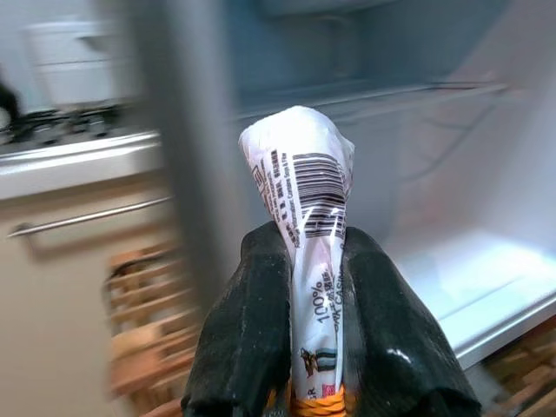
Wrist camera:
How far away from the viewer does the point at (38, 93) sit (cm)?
That's 89 cm.
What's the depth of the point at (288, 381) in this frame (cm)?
Close to 6 cm.
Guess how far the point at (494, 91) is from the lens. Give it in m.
It's 0.41 m away.
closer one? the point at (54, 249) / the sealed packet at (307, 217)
That would be the sealed packet at (307, 217).
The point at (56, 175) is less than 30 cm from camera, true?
No.
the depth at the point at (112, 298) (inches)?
Close to 19 in.
